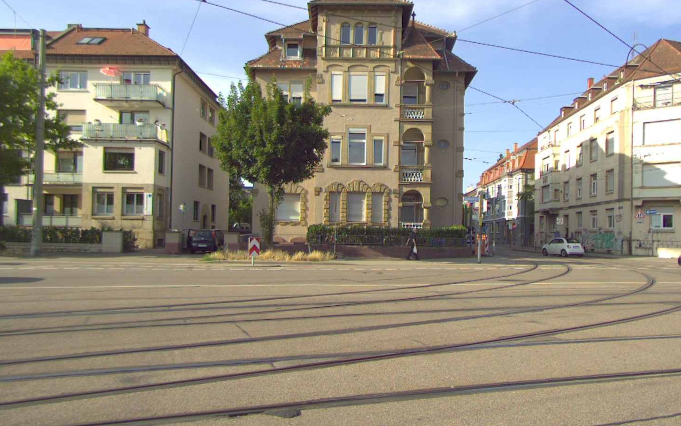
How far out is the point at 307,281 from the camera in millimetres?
12181

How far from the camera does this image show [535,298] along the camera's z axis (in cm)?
986

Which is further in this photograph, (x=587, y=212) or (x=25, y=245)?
(x=587, y=212)

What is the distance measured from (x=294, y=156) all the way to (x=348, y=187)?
8.60 meters

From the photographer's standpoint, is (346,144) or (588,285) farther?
(346,144)

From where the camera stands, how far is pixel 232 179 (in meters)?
57.4

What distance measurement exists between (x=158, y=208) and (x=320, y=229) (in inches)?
508

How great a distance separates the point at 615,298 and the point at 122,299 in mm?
10322

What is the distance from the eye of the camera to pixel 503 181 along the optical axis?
74.7 metres

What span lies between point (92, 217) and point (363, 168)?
60.0ft

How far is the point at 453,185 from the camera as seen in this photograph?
3253 centimetres

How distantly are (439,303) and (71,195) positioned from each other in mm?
32438

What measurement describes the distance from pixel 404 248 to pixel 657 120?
26.3 metres

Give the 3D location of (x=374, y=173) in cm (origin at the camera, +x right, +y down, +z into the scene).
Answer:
(223, -252, 3062)

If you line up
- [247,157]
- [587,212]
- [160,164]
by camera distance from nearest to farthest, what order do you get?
[247,157]
[160,164]
[587,212]

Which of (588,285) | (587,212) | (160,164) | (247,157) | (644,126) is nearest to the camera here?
(588,285)

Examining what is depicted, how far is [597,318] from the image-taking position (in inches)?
305

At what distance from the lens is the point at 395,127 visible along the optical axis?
30676mm

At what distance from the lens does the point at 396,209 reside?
100 feet

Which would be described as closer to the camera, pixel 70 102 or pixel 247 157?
pixel 247 157

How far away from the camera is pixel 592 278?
47.1ft

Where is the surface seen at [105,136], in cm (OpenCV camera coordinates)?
(-1566, -487, 3082)

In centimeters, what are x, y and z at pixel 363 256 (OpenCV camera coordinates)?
(117, 214, 2366)
